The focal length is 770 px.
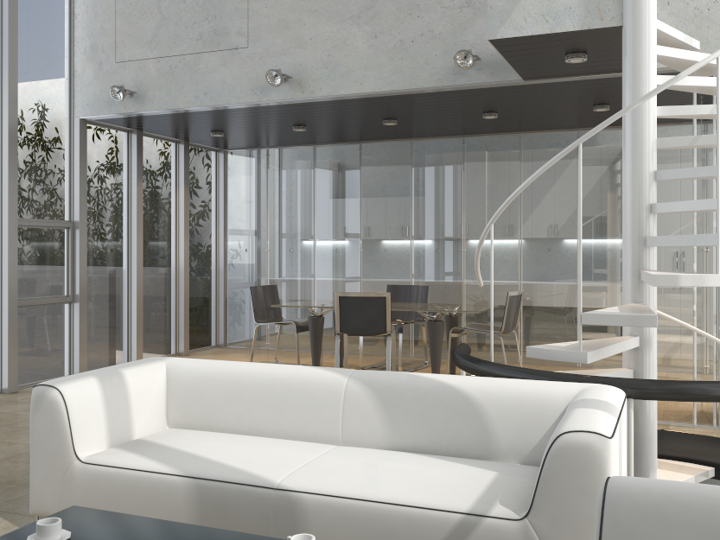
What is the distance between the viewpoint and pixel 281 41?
6.96 metres

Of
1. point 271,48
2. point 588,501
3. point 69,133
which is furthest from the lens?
point 69,133

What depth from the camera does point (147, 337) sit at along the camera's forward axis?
30.0 feet

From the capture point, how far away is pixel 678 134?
325 inches

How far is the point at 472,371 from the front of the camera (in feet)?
14.3

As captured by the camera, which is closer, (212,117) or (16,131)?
(16,131)

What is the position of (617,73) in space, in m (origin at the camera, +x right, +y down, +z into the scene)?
(1.99, -1.51, 5.87)

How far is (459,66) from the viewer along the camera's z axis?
20.2 ft

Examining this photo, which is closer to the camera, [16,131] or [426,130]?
[16,131]

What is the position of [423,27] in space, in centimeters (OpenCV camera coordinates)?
(54, -206, 645)

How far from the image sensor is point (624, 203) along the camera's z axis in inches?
184

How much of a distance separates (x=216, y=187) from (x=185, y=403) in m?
6.71

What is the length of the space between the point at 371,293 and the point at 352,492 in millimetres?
4311

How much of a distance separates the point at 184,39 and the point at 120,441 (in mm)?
4752

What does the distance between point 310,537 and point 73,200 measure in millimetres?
6429

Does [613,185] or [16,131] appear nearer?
[16,131]

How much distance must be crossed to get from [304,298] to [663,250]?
14.4 ft

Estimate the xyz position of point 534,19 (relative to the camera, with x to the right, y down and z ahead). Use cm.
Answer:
(112, -161, 487)

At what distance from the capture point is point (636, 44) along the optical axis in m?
4.59

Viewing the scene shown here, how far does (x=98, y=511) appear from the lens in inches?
108

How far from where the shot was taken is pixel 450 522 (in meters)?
2.82

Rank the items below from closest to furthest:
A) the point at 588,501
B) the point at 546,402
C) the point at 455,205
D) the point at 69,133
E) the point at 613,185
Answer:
the point at 588,501
the point at 546,402
the point at 69,133
the point at 613,185
the point at 455,205

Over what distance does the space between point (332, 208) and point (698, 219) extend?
16.0 ft
